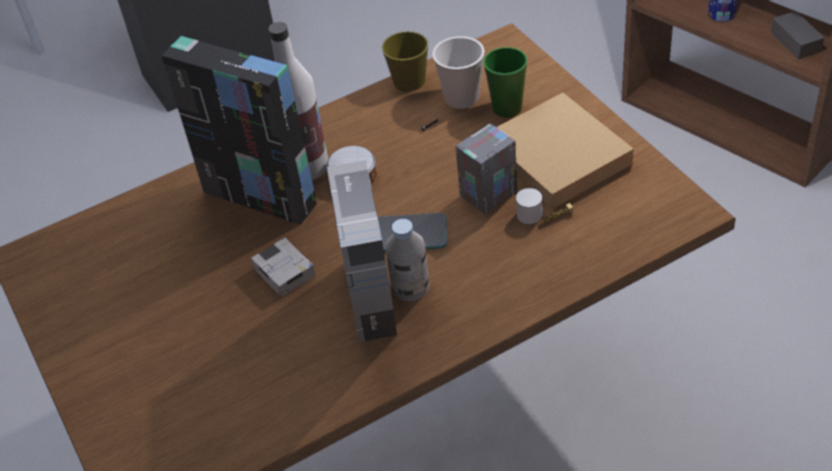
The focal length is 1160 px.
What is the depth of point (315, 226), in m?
1.956
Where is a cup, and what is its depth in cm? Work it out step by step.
Position in the image: (459, 70)
Opposite edges: (458, 36), (458, 107)
Span in the image = 107 - 36 = 71 px
Real span ≈ 12.8 cm
Depth = focal length × real span / span in the image = 1160 × 12.8 / 71 = 209.1 cm
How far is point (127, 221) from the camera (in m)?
2.004
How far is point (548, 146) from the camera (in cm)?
198.6
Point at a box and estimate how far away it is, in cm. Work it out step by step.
Position in the image: (487, 168)
Opposite edges: (484, 128), (491, 208)
Span in the image = √((491 - 484)² + (208 - 128)²) = 80 px
Real span ≈ 13.5 cm
Depth = focal length × real span / span in the image = 1160 × 13.5 / 80 = 195.8 cm
